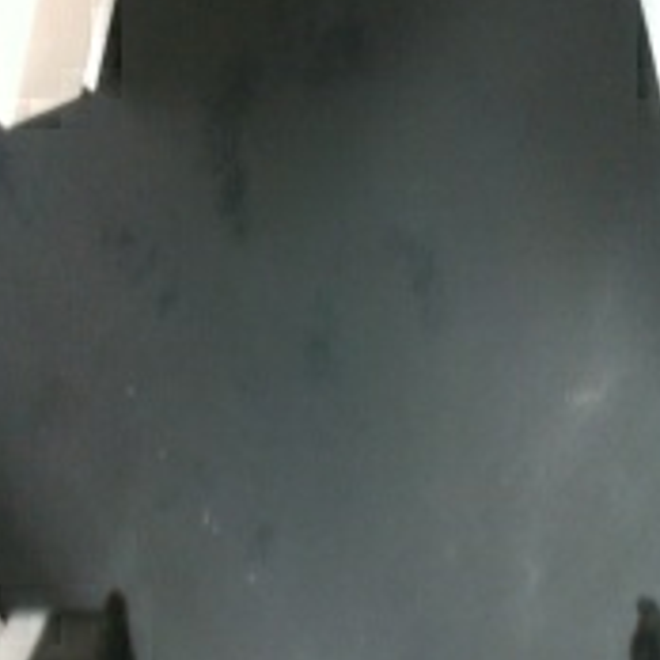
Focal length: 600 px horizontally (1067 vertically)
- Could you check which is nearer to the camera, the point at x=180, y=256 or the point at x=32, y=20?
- The point at x=32, y=20 sits closer.
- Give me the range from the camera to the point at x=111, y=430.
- Roughly 15.9 centimetres from the viewpoint.
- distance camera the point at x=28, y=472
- That's 16.0 centimetres.
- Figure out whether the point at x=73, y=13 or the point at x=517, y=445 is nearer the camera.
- The point at x=73, y=13 is closer.
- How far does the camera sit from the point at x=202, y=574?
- About 16.6 centimetres.
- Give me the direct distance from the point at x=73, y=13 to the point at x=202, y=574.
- About 8.8 centimetres apart.
